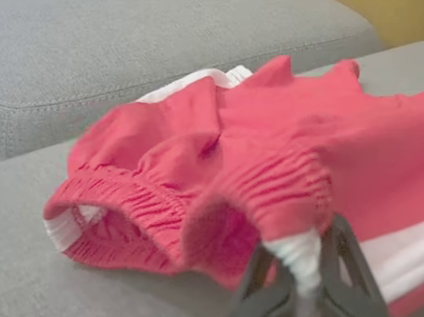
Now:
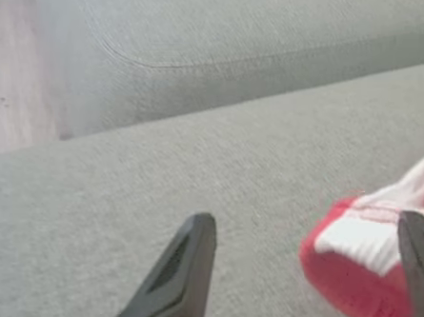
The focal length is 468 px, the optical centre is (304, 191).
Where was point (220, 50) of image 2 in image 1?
[84, 86]
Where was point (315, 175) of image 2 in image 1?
hidden
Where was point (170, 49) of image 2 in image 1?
[34, 89]
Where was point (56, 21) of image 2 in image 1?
out of view
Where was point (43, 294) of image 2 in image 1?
out of view
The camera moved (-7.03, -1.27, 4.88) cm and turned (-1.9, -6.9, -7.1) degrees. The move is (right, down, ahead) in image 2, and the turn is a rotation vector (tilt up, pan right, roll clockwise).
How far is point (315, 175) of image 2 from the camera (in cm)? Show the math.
Same point in image 1: hidden, so can't triangulate
Depth ≈ 23.1 cm
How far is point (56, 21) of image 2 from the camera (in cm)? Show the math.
Same point in image 1: out of view, so can't triangulate
Depth ≈ 57.9 cm
